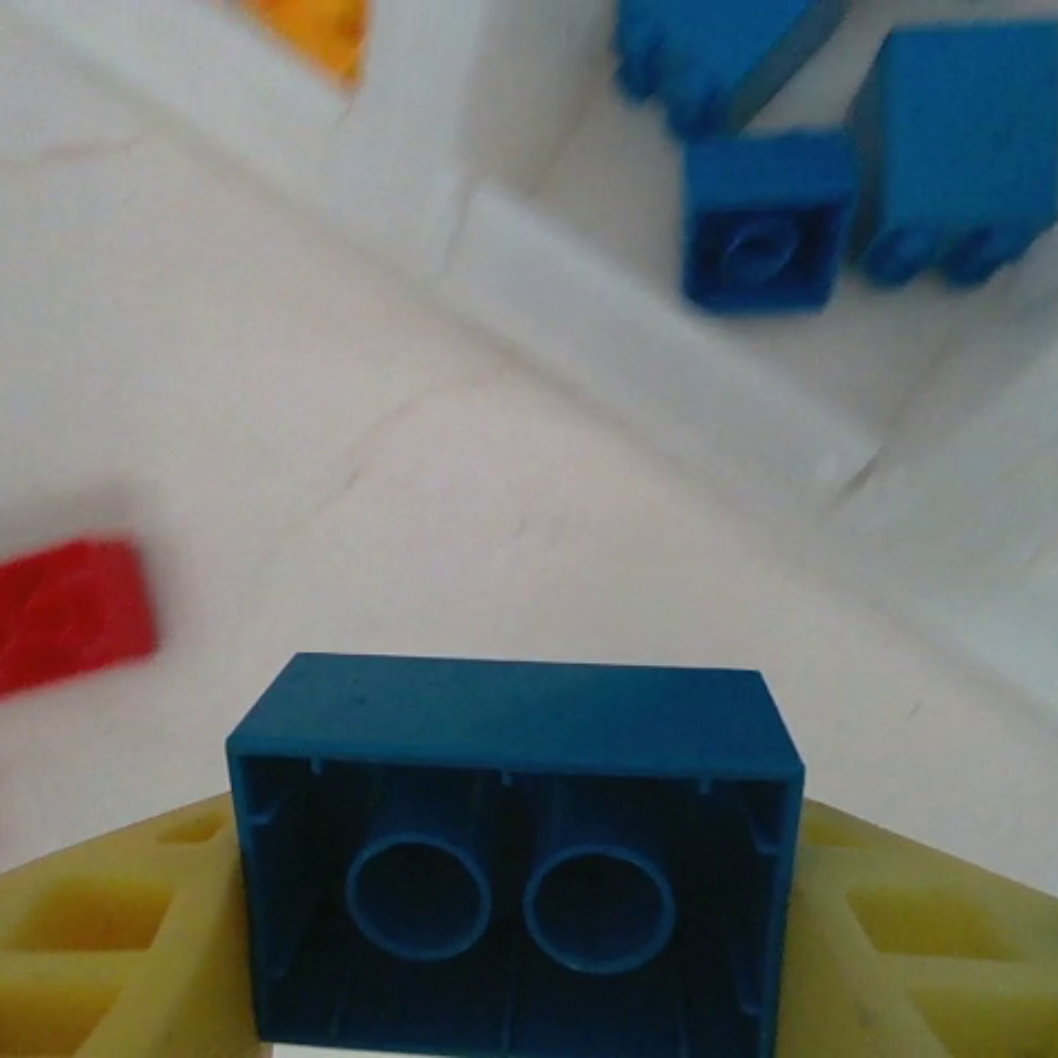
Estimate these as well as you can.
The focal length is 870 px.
Measure the straight-line distance from the blue brick at (772, 199) to the blue lego at (512, 858). Measure in m. Return JSON.

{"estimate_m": 0.132}

How wide is the blue brick at (772, 199), for grasping purposes? Measure in m. Return JSON.

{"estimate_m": 0.032}

Report the depth value at the blue lego at (512, 858). Measure in m. Return JSON.

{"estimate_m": 0.083}

Where along the depth axis is the blue brick at (772, 199), counting from the camera? Measure in m. Return JSON.

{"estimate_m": 0.162}

